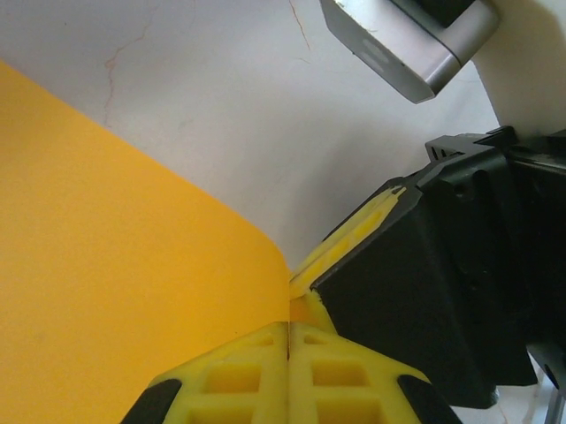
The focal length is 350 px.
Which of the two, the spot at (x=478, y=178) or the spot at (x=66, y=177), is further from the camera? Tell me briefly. The spot at (x=66, y=177) is deeper.
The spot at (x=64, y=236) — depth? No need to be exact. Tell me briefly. Roughly 12 centimetres from the viewpoint.
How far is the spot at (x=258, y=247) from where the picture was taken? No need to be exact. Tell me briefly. Estimated at 15 centimetres.
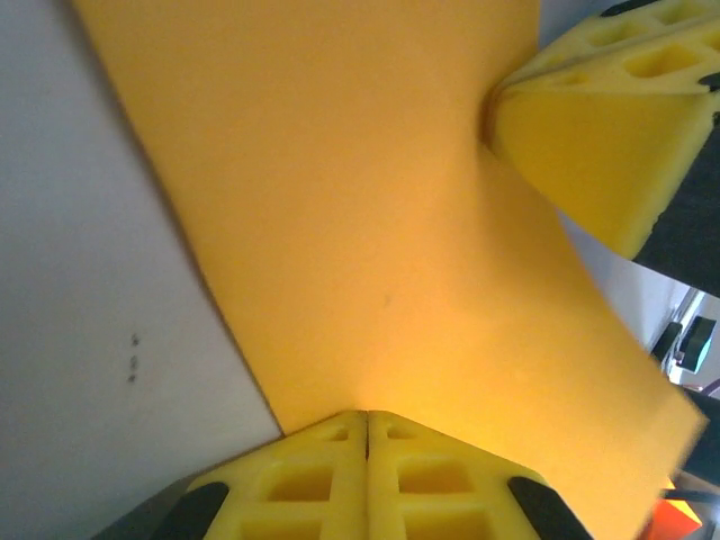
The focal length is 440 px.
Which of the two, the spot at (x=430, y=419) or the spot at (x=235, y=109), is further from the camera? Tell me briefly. The spot at (x=430, y=419) is deeper.
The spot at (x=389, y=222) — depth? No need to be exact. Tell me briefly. Roughly 9 centimetres from the viewpoint.
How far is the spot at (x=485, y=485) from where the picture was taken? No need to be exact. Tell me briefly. Estimated at 6 centimetres.
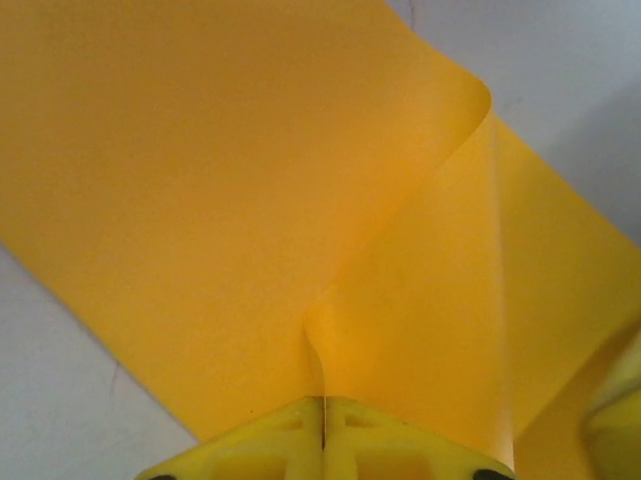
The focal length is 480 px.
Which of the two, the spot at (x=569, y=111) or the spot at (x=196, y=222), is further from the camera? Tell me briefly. The spot at (x=569, y=111) is deeper.
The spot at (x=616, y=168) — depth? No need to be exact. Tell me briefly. Roughly 13 centimetres from the viewpoint.
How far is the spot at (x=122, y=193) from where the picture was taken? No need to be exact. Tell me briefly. Estimated at 9 centimetres.
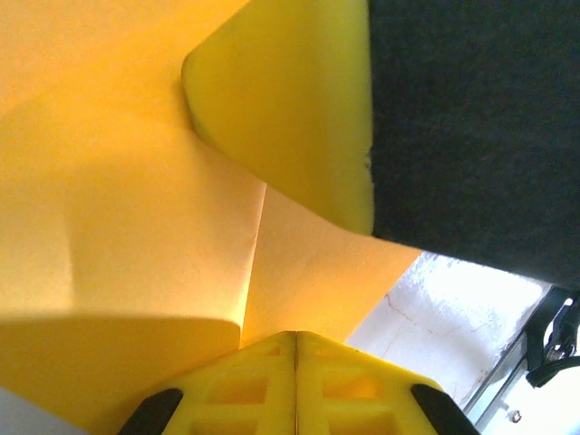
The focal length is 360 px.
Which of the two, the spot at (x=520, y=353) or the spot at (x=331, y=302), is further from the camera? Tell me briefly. The spot at (x=520, y=353) is deeper.
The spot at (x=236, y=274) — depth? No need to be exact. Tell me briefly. Roughly 8 centimetres from the viewpoint.
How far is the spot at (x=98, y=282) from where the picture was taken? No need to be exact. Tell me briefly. Estimated at 7 centimetres.
